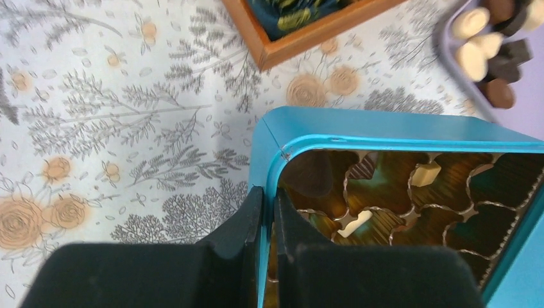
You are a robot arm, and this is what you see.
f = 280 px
is the chocolate @ <497, 91> thinner than 15 mm across
Return a boolean.
False
Estimate the camera's range to the wooden divided box @ <271, 52>.
216 mm
